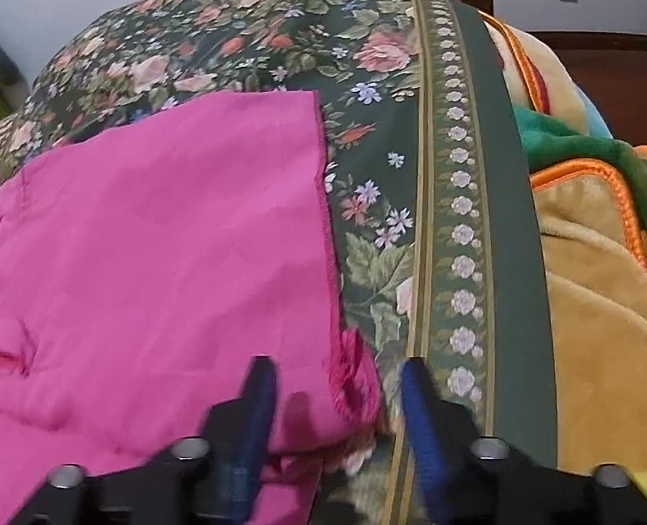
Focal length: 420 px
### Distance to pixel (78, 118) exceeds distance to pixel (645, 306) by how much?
0.327 m

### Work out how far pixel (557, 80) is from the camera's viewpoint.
0.259 m

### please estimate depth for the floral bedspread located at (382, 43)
0.321 m

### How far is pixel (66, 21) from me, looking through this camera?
1.147 m

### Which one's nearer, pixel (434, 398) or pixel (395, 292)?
pixel (434, 398)

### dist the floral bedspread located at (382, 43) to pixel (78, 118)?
0.435 m

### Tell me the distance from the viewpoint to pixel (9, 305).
0.212 m

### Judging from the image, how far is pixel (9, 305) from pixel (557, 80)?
0.416 m

